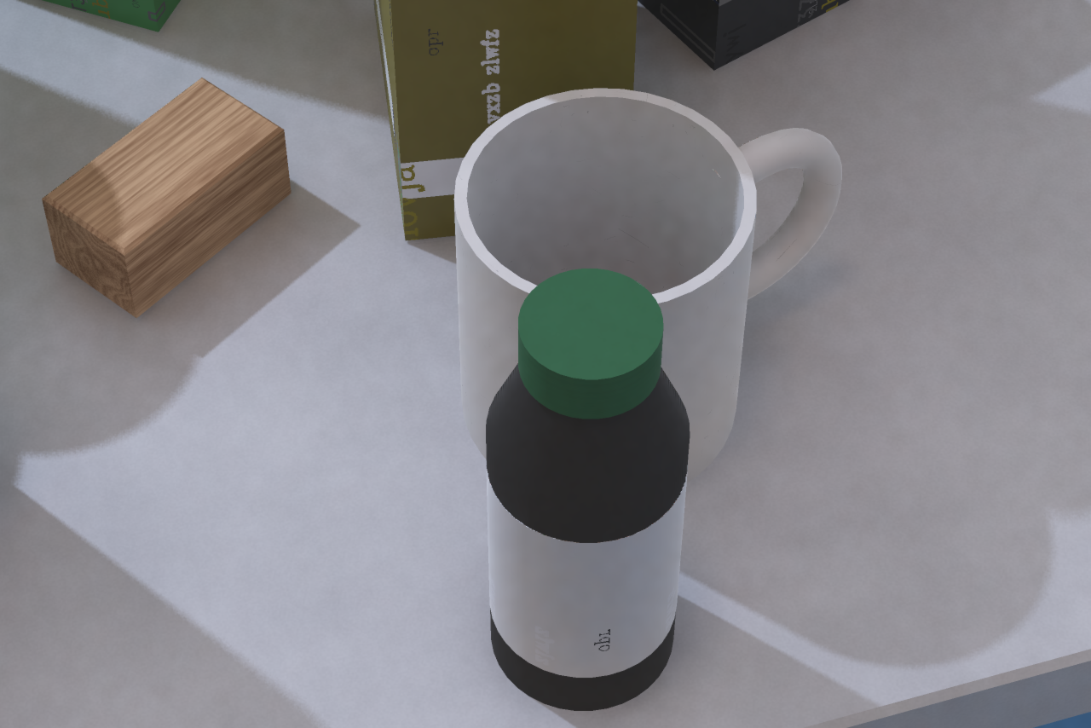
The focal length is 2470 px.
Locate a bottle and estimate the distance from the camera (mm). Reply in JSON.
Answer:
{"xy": [585, 495], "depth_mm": 520}

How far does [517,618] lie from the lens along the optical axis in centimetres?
56.4

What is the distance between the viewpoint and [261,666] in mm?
592

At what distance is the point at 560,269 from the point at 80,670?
0.537ft

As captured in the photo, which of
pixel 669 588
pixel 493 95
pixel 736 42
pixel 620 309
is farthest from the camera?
pixel 736 42

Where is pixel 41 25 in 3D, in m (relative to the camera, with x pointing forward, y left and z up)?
(0.732, 0.150, 0.100)

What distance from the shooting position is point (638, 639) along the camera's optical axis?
0.567 m

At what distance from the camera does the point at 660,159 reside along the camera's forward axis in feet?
2.027

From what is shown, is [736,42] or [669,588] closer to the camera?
[669,588]

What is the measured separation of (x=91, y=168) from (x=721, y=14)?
18.3 cm

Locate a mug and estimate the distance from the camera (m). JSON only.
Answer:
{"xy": [633, 221], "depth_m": 0.639}

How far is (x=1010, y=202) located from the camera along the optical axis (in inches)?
27.09

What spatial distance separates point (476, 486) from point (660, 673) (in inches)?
2.82

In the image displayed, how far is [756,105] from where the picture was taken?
712 millimetres

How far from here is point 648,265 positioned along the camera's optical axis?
25.58 inches

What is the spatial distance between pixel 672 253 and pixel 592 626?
0.409ft

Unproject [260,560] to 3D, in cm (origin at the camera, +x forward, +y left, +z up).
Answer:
(61.1, 7.1, -4.9)

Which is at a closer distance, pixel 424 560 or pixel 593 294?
pixel 593 294

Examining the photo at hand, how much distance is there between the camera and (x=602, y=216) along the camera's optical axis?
2.096 ft
